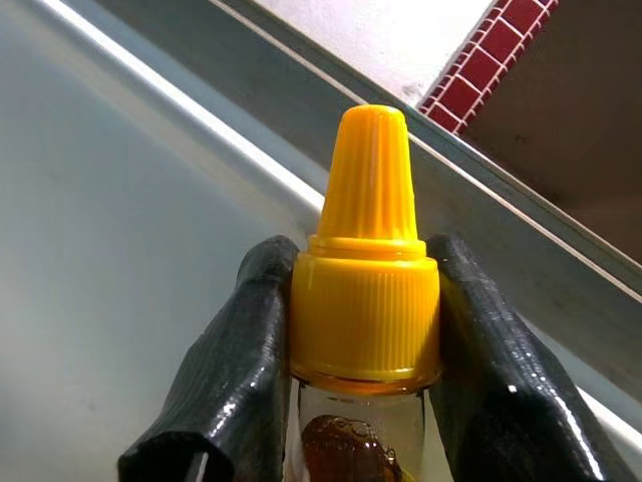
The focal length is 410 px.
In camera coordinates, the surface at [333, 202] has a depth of eight centimetres.
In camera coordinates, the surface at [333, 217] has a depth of eight centimetres.
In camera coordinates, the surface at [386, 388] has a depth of seven centimetres.
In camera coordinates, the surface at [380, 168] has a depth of seven centimetres.
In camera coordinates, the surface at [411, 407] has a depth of seven centimetres.
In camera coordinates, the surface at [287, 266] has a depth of nine centimetres.
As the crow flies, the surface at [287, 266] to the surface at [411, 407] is four centimetres.
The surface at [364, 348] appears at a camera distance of seven centimetres.
